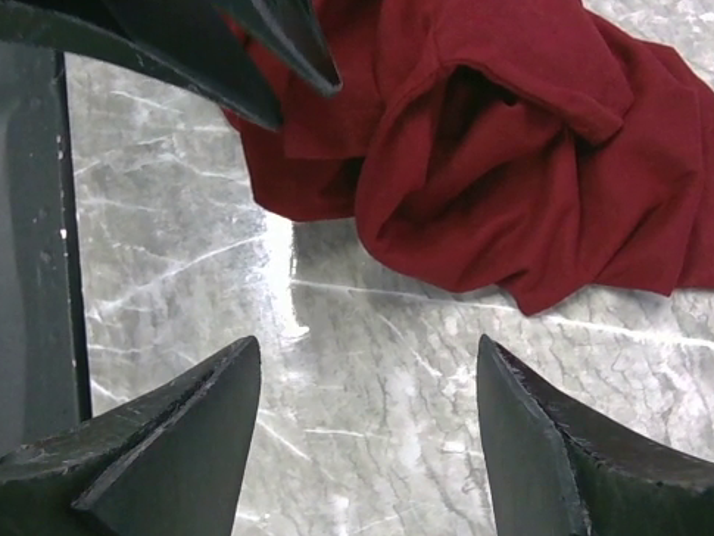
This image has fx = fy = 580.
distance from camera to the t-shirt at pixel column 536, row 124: 26.7 centimeters
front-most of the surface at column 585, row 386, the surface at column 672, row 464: the surface at column 672, row 464
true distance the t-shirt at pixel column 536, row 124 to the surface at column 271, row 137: 12.6 centimeters
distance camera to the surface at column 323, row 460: 29.7 centimeters
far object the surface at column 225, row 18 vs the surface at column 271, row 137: the surface at column 271, row 137
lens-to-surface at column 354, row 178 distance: 27.9 centimeters
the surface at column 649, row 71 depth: 28.0 centimeters
